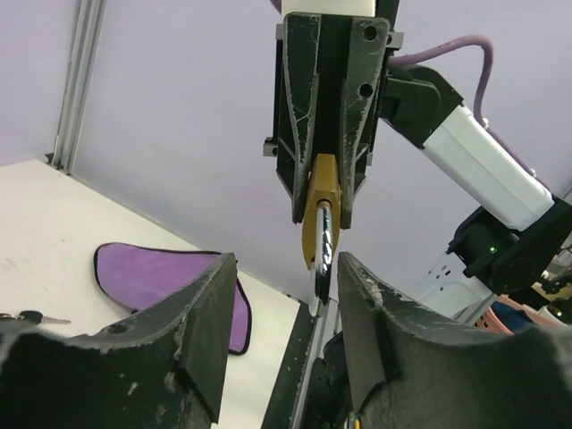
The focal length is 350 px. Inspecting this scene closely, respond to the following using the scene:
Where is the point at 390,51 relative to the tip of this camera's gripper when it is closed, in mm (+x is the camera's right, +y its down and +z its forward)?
(64, -121, 68)

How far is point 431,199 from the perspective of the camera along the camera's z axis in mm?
727

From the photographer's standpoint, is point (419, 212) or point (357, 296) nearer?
point (357, 296)

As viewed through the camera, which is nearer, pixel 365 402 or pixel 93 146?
pixel 365 402

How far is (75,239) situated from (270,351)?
16.44 inches

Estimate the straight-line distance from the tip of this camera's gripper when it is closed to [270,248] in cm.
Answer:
70.2

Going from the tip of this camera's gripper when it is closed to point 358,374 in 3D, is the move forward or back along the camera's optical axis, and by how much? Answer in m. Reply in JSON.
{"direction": "back", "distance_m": 0.054}

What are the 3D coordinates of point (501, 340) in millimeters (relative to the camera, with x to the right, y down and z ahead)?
(23, 14, 37)

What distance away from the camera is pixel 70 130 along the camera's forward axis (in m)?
0.824

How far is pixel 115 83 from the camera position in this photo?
0.776 meters

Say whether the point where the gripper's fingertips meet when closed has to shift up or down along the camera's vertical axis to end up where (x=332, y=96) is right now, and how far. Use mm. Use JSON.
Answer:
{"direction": "up", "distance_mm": 95}

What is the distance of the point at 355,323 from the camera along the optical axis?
0.101 metres

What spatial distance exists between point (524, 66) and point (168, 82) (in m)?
0.694

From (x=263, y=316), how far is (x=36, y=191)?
530mm

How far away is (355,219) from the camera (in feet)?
2.545

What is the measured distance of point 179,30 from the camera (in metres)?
0.708

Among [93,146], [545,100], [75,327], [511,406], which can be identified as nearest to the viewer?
[511,406]

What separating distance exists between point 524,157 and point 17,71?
98.9cm

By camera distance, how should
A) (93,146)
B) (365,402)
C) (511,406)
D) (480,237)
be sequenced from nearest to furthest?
1. (511,406)
2. (365,402)
3. (480,237)
4. (93,146)

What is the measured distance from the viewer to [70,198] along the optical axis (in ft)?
2.415

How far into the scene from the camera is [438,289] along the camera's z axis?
442 mm

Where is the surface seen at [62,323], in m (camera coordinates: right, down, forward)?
(-0.332, 0.159, 0.499)

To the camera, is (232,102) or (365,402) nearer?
(365,402)

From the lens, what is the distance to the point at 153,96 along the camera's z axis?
77.0 centimetres

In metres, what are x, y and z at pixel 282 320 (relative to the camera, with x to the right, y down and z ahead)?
(-0.018, 0.219, 0.718)

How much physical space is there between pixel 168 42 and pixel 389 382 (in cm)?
80.9

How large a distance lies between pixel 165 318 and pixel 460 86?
2.316 feet
